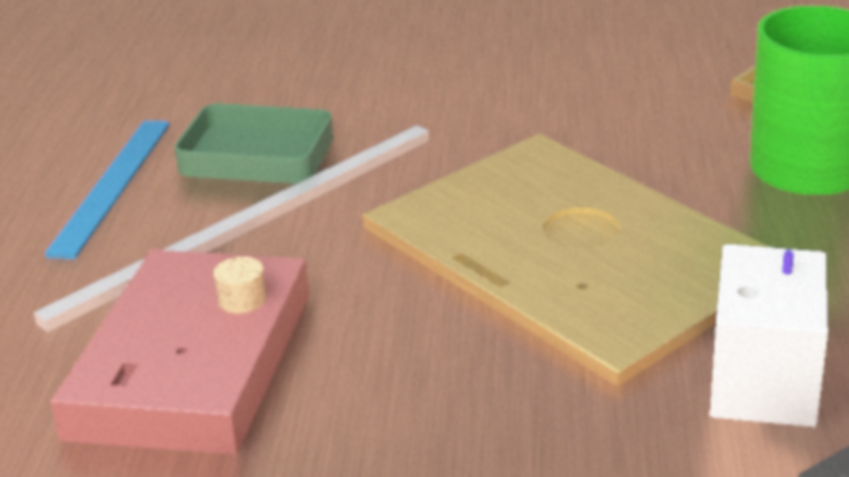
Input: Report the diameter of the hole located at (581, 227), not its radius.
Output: approx. 1.7in
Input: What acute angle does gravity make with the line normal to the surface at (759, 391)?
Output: approx. 90°
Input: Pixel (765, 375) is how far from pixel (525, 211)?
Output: approx. 8.2in
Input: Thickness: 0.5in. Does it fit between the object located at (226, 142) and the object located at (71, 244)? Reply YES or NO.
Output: YES
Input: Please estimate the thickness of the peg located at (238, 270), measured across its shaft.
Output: approx. 0.9in
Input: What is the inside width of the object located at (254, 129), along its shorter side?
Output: approx. 2.4in
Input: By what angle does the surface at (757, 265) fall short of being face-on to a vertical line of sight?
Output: approx. 0°
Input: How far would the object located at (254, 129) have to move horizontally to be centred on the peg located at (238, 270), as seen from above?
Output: approx. 7.6in
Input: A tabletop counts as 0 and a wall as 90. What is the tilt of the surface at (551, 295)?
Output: approx. 0°
